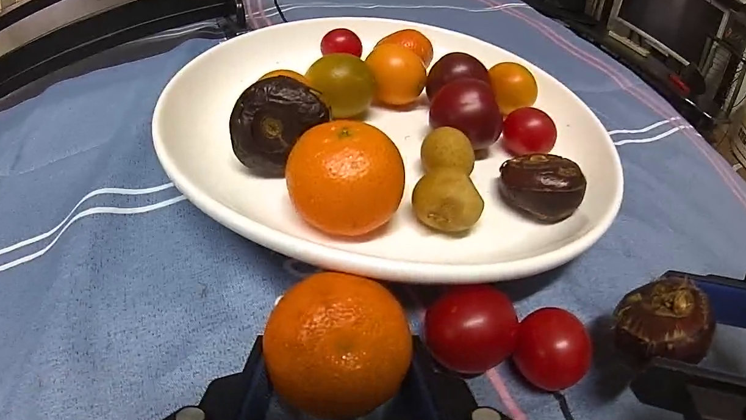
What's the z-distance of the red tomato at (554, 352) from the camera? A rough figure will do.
~0.10 m.
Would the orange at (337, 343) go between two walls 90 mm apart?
Yes.
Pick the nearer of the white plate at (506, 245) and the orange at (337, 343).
The orange.
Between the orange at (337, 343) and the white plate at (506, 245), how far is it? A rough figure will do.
~0.09 m.
